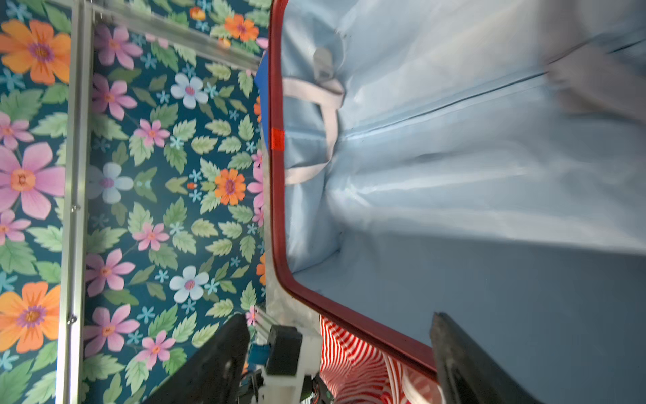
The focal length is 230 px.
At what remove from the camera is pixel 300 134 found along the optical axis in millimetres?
362

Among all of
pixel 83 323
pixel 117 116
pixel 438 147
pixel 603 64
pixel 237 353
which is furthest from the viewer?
pixel 117 116

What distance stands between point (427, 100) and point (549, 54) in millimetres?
106

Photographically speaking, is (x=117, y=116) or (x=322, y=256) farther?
(x=117, y=116)

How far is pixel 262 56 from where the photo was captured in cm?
74.0

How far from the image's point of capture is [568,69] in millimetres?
184

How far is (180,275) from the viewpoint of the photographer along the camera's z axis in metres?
0.62

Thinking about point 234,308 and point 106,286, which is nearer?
point 106,286

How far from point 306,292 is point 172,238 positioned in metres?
0.53

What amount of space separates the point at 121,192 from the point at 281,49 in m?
0.53

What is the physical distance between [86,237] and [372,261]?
63.7 centimetres

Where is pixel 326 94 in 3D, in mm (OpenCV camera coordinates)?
(-16, -145, 349)

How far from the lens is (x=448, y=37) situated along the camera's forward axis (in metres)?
0.24

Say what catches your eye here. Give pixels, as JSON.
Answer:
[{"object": "striped garment", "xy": [353, 357]}]

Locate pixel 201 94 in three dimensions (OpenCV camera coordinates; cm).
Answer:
(-40.3, -28.0, 67.1)

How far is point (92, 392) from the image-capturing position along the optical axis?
50.3 cm

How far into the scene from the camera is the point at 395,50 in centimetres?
29.4

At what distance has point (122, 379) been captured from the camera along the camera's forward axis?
0.53 metres
